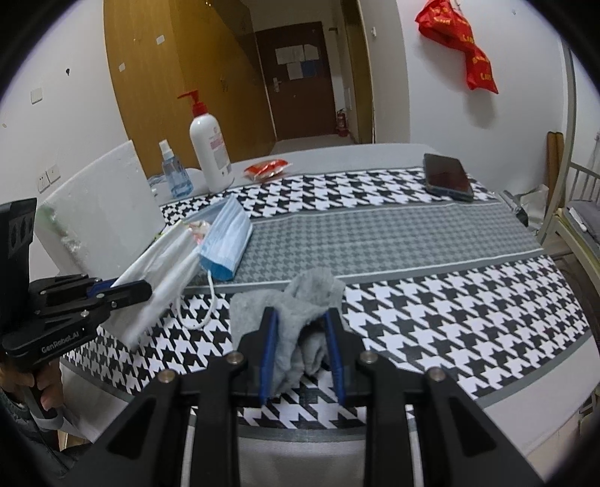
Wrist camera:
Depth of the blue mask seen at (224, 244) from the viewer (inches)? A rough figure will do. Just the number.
9
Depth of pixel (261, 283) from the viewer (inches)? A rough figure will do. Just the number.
8
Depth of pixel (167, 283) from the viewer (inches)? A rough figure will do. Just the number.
7
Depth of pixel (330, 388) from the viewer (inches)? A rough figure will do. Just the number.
5
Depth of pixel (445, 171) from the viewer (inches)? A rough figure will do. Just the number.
12
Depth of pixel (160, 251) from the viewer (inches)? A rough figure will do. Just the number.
7
